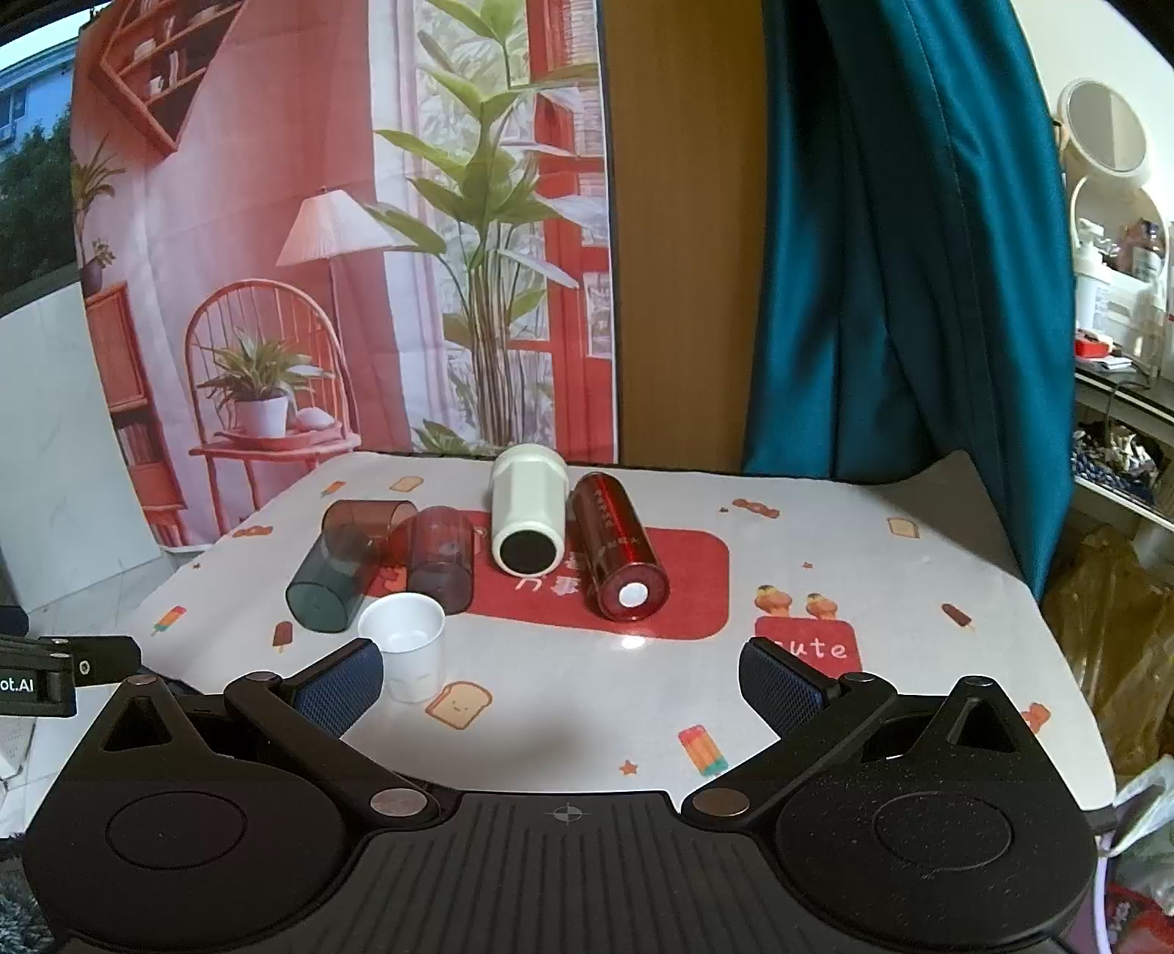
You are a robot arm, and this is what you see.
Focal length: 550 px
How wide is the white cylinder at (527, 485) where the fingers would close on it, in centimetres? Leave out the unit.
7.4
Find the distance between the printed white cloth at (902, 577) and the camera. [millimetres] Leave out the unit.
500
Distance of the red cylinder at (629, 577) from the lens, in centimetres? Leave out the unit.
46.5
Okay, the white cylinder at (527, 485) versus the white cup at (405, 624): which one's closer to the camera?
white cup
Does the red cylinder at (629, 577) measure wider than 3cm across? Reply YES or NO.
YES
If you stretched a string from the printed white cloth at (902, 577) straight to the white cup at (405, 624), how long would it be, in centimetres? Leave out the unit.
49.2
